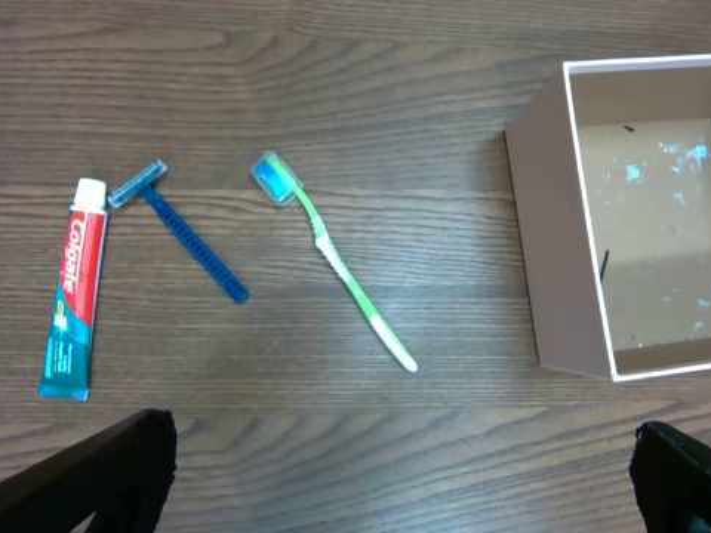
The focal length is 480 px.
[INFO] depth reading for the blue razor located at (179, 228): 0.346 meters
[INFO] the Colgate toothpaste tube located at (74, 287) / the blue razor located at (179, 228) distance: 0.075 meters
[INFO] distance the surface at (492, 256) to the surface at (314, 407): 0.171 meters
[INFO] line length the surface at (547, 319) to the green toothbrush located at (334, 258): 0.155 meters
